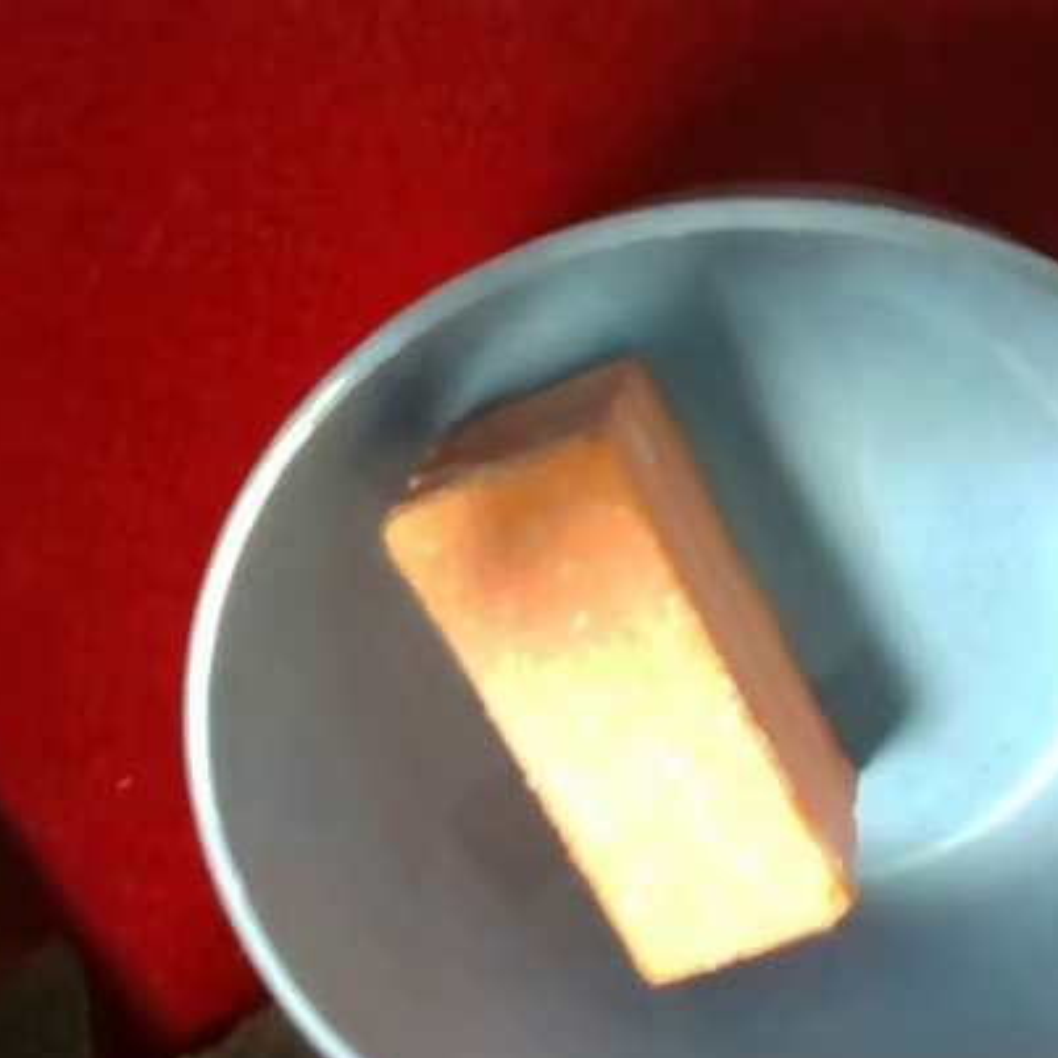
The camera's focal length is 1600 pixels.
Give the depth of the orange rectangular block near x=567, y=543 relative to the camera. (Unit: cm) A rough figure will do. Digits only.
17
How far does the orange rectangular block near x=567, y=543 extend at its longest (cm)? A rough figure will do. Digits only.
7
